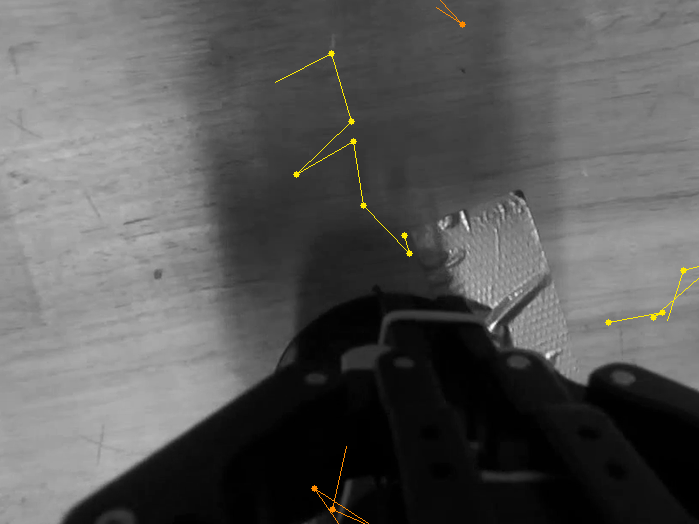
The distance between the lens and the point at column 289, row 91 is 242 millimeters.
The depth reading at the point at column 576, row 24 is 240 millimeters.
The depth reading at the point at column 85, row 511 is 85 millimeters.
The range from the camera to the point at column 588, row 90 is 247 millimeters.
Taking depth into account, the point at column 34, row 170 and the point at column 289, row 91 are 108 millimeters apart.
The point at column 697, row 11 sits 241 millimeters from the camera.
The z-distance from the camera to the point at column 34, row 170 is 245 millimeters.
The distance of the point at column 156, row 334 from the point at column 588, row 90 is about 201 millimeters.
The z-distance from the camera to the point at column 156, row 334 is 265 millimeters.
